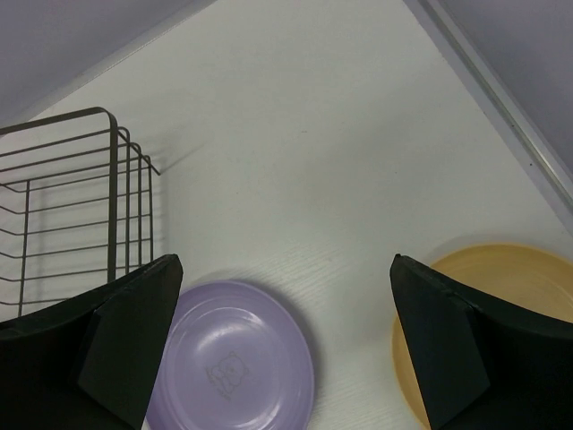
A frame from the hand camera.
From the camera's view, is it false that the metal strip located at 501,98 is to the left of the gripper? Yes.
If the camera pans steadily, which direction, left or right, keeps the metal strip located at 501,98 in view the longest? Right.
